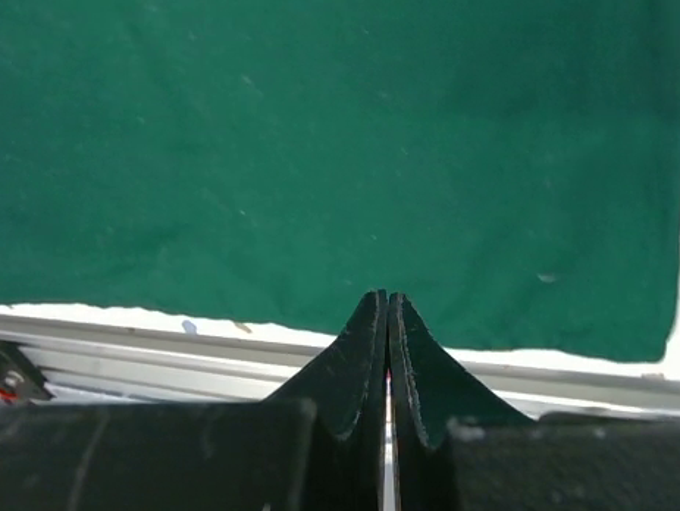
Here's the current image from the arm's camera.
[request] Which of the spot at pixel 558,125 and the spot at pixel 250,455 is the camera farther from? Reply in plain English.
[reply] The farther one is the spot at pixel 558,125.
[request] I'm trying to figure out how much farther back the spot at pixel 75,306 is than the spot at pixel 235,30. Any idea? Reply in plain English.
[reply] by 20.2 centimetres
[request] What's the depth to the spot at pixel 131,118? Reply in plain English.
[reply] Depth: 24.6 centimetres.
[request] For this image, determine the depth of the spot at pixel 605,267. Reply in plain English.
[reply] Estimated at 19.8 centimetres.
[request] How far does the camera sit from the spot at pixel 75,334? Reply in plain English.
[reply] 43.9 centimetres or so.
[request] What is the Euclidean distance between the spot at pixel 558,125 and the spot at pixel 605,267? Reply in plain English.
[reply] Roughly 5.8 centimetres.
